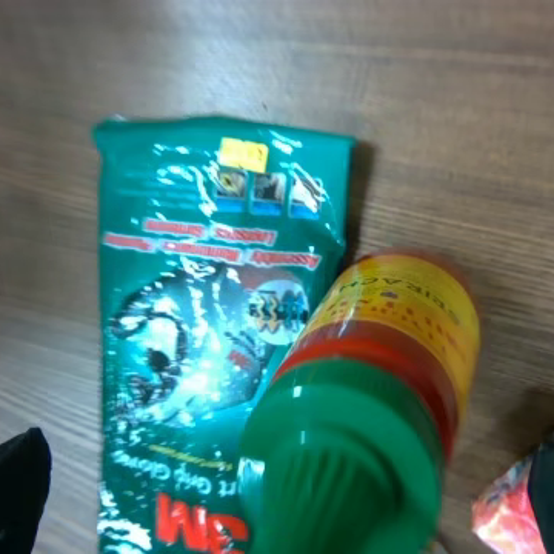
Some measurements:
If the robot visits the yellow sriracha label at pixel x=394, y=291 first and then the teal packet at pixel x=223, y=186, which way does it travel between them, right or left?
Left
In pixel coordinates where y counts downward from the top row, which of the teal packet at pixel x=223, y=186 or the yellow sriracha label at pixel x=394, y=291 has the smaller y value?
The teal packet
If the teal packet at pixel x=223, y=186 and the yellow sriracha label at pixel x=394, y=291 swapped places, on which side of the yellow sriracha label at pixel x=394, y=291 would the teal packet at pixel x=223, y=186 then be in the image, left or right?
Right
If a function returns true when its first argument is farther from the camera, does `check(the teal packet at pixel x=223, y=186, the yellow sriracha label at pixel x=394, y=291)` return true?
Yes
